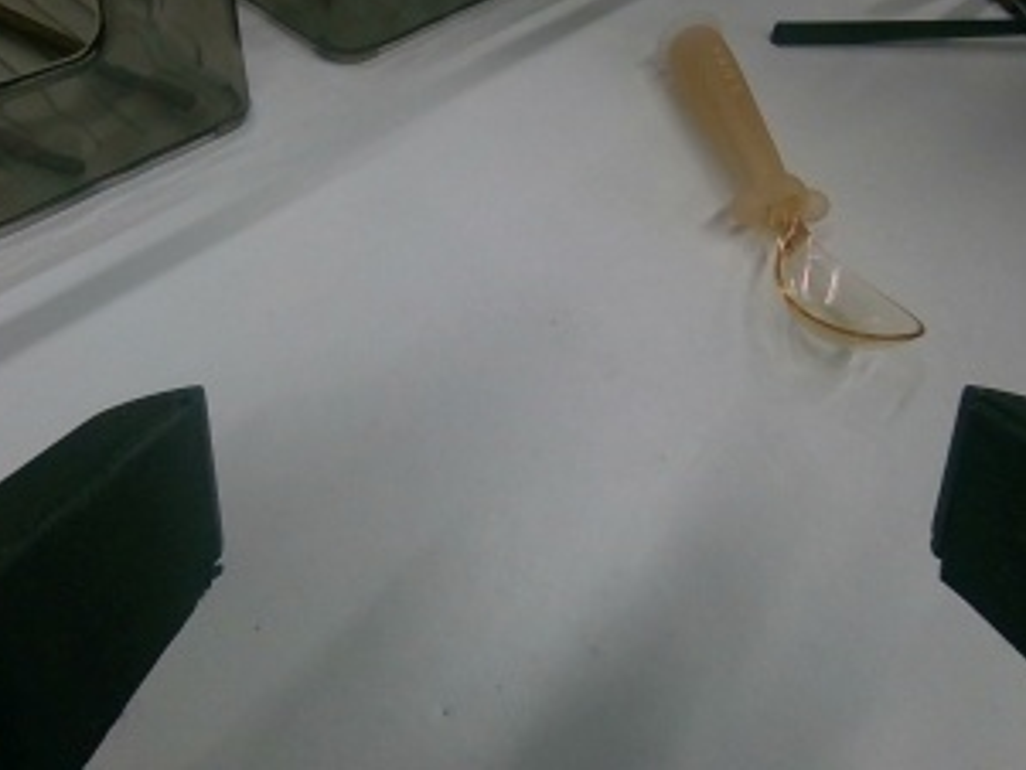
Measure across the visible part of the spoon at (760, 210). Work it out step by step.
True size ≈ 2.1 cm
Edges: (737, 226), (802, 182)
Size in the image = √((802 - 737)² + (226 - 182)²) = 78 px
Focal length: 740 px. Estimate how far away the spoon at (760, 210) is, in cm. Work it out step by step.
Distance from the camera = focal length · true size / size in the image = 740 · 2.1 / 78 = 19.9 cm
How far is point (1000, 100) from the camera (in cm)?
25.8
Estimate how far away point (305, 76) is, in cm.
21.3
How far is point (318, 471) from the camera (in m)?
0.141
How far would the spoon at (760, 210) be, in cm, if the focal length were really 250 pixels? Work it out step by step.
Distance from the camera = focal length · true size / size in the image = 250 · 2.1 / 78 = 6.7 cm
